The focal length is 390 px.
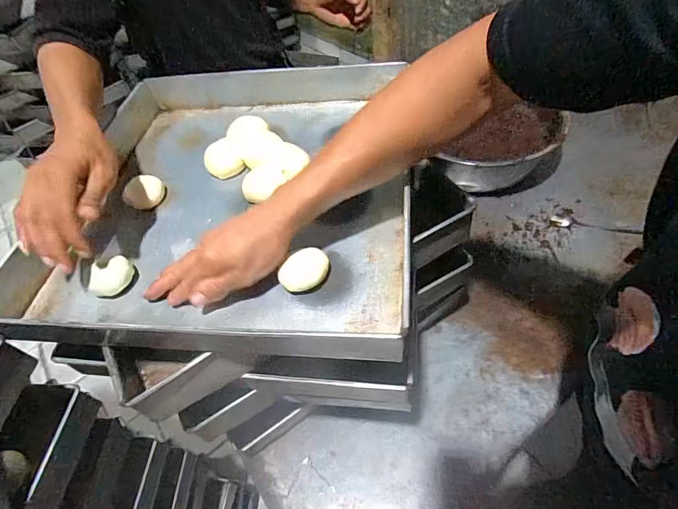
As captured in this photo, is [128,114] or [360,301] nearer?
[360,301]

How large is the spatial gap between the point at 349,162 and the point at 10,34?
1.522 metres

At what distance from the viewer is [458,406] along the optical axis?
610 millimetres

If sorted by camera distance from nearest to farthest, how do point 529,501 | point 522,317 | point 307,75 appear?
point 529,501 < point 307,75 < point 522,317

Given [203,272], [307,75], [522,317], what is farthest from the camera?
[522,317]

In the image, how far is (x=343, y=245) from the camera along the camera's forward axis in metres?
0.455

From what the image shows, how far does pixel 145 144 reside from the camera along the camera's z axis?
666 mm

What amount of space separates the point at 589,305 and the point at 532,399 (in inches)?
7.85

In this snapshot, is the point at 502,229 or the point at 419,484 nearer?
the point at 419,484

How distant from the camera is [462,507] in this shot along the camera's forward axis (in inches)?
20.56

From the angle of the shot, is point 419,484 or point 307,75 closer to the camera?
point 419,484

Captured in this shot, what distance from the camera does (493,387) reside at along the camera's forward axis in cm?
62.1

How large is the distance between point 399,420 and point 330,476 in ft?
0.427

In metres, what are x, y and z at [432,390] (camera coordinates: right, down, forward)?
(0.152, 0.219, 0.629)

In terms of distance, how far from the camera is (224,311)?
421 millimetres

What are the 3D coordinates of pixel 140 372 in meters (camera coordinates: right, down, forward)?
(-0.228, 0.135, 0.447)

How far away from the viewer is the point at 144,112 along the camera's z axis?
0.663m

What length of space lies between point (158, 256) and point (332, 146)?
0.275m

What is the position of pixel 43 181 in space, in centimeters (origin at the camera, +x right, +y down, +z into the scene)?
(-30.2, -7.5, 39.8)

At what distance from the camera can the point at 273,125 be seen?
623 millimetres

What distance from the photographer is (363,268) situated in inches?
16.88

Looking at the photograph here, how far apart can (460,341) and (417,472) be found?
8.74 inches

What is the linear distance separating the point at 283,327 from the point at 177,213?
0.243 m
